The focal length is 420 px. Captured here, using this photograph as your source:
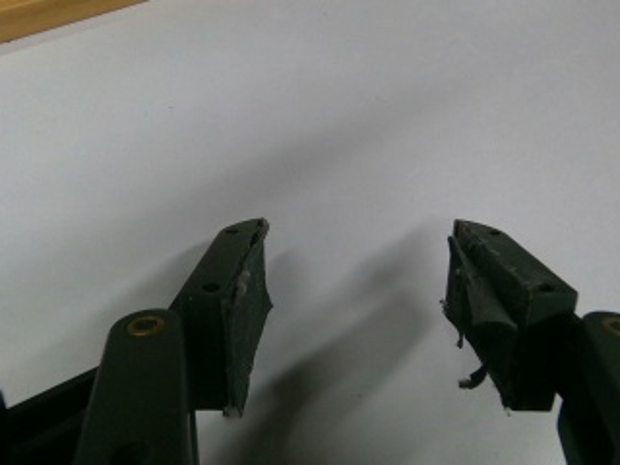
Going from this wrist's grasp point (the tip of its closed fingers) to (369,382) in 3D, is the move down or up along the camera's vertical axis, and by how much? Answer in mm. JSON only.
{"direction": "down", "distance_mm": 31}

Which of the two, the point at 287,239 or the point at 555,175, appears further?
the point at 555,175

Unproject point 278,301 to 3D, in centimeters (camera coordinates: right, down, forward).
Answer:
(-0.8, 1.8, 11.1)

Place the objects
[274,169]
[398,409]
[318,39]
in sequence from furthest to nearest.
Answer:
1. [318,39]
2. [274,169]
3. [398,409]

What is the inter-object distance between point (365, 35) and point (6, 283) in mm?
134

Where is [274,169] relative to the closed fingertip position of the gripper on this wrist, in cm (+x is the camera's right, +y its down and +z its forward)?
(-2.4, -2.6, 1.3)

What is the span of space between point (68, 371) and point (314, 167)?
8.3 cm

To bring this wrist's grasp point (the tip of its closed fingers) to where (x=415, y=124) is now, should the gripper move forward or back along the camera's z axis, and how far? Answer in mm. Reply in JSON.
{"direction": "forward", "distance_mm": 25}

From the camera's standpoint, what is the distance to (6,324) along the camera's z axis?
0.101 metres

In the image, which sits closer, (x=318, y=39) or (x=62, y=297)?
(x=62, y=297)

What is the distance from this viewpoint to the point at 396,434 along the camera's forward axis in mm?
103

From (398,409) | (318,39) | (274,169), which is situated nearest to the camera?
(398,409)

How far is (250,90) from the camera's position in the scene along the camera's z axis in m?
0.135

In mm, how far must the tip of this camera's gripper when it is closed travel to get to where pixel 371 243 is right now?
10

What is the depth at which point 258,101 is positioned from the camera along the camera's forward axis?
0.134 meters

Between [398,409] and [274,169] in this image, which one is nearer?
[398,409]

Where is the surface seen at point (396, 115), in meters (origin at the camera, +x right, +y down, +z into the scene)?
(0.029, -0.039, 0.139)

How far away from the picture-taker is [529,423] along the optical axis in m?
0.107

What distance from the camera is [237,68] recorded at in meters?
0.138

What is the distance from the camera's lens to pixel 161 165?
121mm

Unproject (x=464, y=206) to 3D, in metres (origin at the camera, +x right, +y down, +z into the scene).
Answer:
(0.048, -0.008, 0.129)

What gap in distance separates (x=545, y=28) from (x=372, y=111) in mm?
89

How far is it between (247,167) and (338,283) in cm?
4.3

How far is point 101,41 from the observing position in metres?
0.134

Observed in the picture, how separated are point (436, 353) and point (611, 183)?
90 millimetres

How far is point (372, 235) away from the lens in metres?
0.122

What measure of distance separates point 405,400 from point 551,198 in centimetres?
8.2
